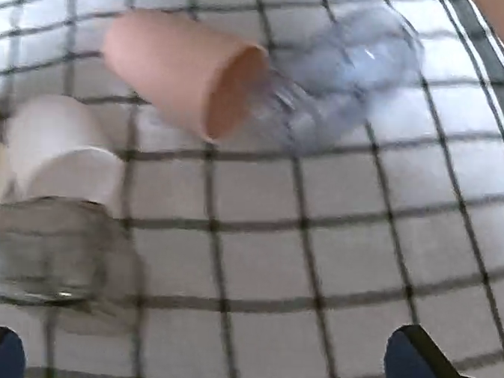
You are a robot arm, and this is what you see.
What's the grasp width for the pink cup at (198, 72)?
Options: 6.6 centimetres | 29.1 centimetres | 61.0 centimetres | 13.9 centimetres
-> 6.6 centimetres
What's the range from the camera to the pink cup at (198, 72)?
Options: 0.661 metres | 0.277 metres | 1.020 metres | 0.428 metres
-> 0.277 metres
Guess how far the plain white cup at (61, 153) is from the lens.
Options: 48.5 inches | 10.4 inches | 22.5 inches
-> 10.4 inches
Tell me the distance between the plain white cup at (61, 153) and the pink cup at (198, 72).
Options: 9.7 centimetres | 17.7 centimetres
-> 9.7 centimetres
